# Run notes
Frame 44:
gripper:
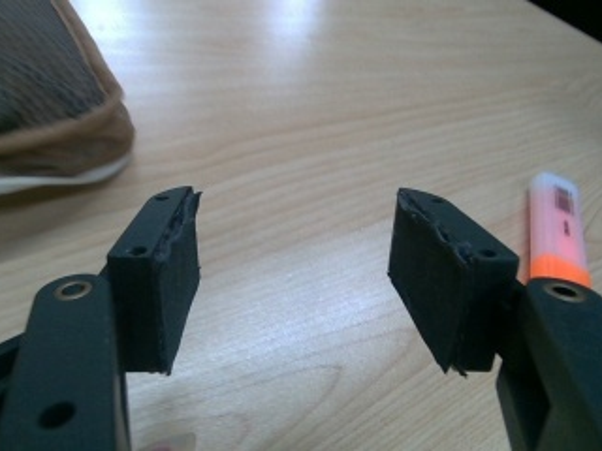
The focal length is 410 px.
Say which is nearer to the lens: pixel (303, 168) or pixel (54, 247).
pixel (54, 247)
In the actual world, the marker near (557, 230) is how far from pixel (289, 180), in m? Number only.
0.143
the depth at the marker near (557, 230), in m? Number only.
0.223
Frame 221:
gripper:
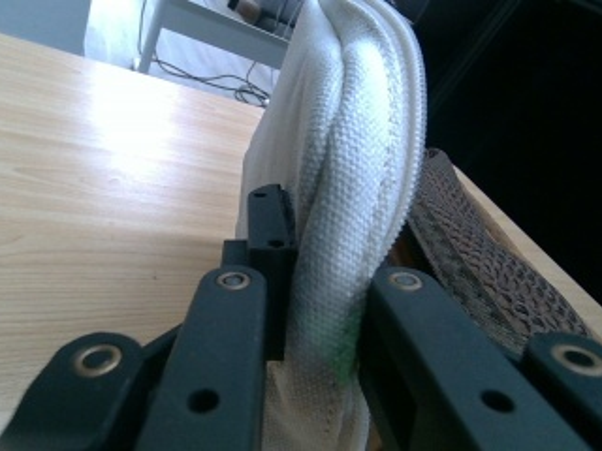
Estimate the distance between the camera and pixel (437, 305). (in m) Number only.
0.073
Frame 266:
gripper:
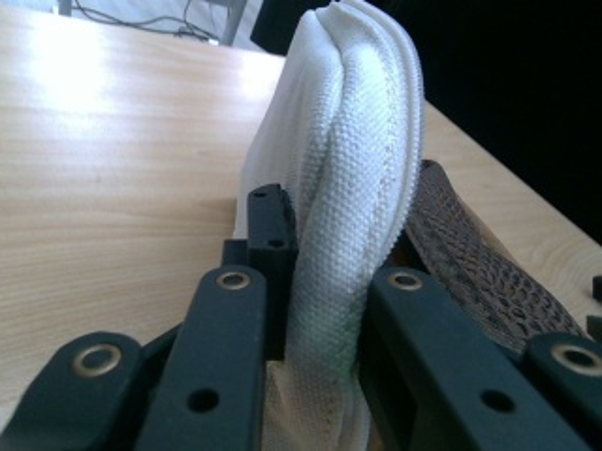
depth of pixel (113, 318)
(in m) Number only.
0.184
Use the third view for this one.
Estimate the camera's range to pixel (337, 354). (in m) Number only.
0.086
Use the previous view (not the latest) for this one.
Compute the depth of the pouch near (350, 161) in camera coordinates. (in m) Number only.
0.085
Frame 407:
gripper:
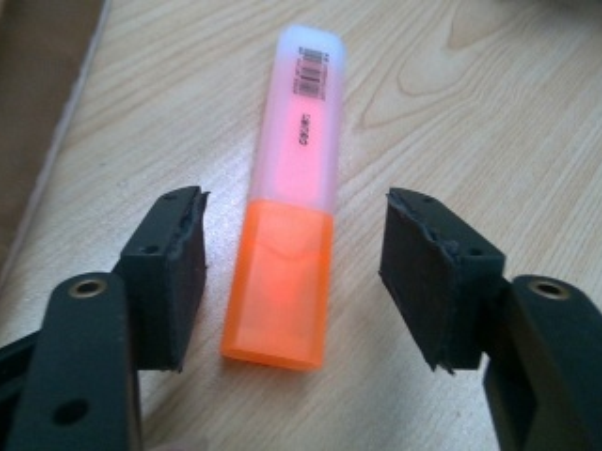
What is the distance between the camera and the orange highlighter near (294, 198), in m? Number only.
0.112
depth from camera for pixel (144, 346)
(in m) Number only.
0.075
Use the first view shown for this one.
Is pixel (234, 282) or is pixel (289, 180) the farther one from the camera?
pixel (289, 180)
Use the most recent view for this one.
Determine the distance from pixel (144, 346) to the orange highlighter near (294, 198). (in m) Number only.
0.055
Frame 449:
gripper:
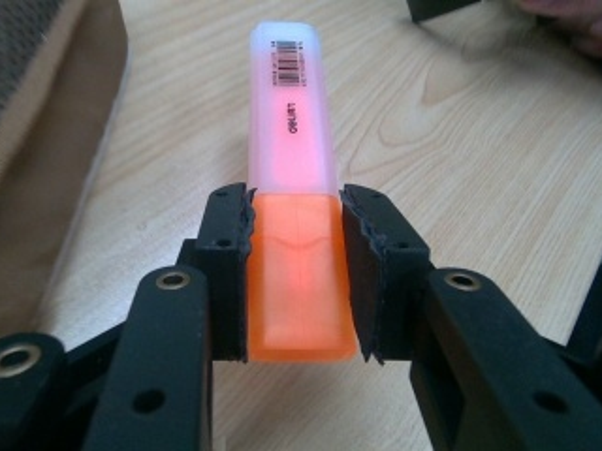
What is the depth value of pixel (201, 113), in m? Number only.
0.176
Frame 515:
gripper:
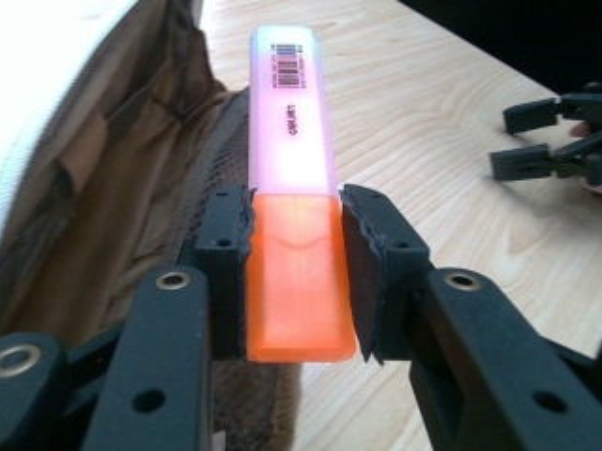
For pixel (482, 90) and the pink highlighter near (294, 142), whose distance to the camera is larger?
pixel (482, 90)
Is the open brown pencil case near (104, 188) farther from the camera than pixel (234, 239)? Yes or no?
yes
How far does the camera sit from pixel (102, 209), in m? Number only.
0.204
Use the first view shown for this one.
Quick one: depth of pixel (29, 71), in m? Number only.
0.145
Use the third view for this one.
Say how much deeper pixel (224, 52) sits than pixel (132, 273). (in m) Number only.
0.272
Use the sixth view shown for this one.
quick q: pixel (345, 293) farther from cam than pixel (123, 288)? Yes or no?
no
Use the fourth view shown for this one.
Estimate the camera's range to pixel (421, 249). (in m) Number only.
0.085
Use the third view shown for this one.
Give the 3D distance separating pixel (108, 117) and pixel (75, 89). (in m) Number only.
0.039
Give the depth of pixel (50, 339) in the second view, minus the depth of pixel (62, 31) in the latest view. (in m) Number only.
-0.129
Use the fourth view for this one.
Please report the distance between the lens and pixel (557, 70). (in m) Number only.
0.198
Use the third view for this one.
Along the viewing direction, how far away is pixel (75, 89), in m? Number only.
0.299
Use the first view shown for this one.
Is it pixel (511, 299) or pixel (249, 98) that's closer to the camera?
pixel (511, 299)
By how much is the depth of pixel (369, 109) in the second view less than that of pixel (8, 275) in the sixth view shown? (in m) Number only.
0.043
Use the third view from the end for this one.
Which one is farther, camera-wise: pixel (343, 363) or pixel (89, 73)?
pixel (89, 73)
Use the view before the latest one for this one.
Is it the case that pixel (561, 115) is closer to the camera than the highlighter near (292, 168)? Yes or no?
no
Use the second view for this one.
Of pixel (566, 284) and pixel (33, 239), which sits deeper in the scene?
pixel (566, 284)
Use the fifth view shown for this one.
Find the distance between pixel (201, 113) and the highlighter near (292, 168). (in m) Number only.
0.092
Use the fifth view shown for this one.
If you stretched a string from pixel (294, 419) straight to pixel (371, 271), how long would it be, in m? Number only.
0.060
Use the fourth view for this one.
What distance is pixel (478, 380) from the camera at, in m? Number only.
0.118
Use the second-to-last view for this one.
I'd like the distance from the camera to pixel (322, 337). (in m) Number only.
0.083
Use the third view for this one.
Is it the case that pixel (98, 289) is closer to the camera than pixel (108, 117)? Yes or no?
yes
